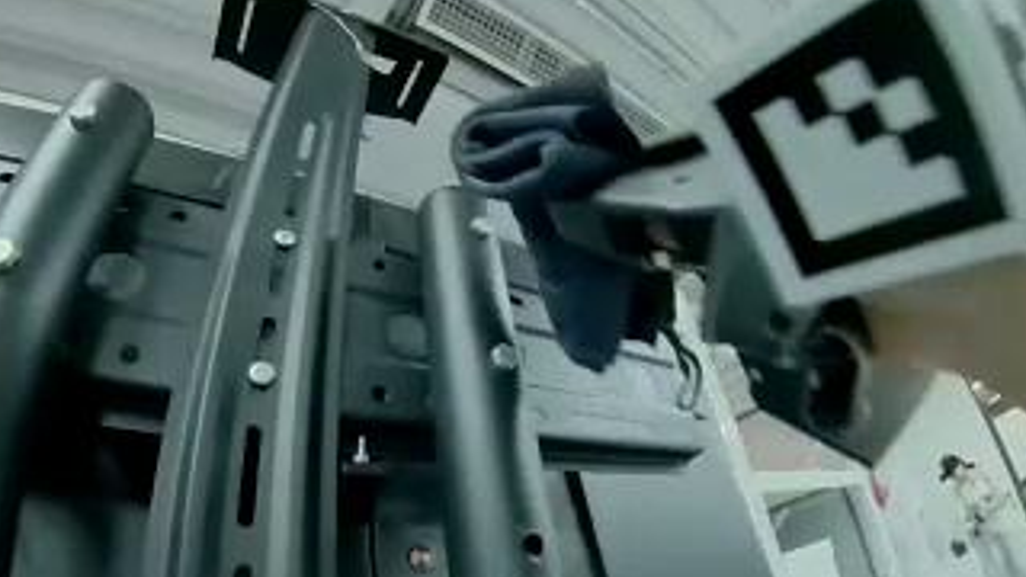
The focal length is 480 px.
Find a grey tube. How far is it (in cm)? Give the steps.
Pixel: (488, 453)
Edges: (435, 392), (521, 383)
Apparent size = sqrt((521 - 435)^2 + (392 - 383)^2) = 86 px
Real size ≈ 4.1 cm
Depth = focal length * real size / apparent size = 480 * 4.1 / 86 = 22.9 cm
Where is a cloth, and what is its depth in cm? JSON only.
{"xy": [559, 139], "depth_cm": 17.9}
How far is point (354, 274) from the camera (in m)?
0.277
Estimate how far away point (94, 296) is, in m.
0.183
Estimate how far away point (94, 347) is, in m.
0.172
